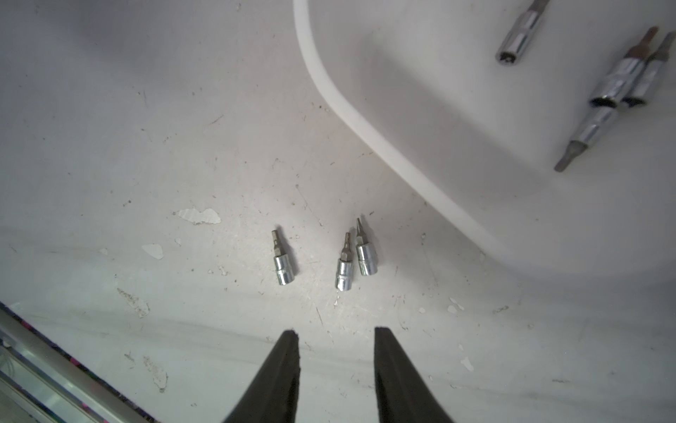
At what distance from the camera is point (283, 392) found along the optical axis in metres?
0.072

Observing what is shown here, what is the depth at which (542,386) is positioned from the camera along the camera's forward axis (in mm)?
150

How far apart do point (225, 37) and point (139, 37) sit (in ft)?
0.212

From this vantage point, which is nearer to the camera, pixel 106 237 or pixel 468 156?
pixel 468 156

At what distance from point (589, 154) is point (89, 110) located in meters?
0.325

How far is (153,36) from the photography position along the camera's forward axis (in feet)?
0.529

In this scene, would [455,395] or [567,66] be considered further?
[455,395]

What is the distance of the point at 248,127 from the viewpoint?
0.159 meters

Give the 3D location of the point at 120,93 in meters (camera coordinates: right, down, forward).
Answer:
(-0.154, -0.076, 0.170)

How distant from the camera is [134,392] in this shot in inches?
7.86

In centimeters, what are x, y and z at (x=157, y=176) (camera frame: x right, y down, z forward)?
(-12.9, -2.1, 17.3)

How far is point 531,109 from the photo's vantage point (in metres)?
0.130

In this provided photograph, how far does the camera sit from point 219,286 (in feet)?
0.577

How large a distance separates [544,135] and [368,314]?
143 mm

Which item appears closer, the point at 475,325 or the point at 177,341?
the point at 475,325

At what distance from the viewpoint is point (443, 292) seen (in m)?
0.152

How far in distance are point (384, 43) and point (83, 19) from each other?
8.38 inches

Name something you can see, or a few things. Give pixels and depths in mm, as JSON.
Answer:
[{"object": "desktop", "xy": [146, 146], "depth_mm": 172}]
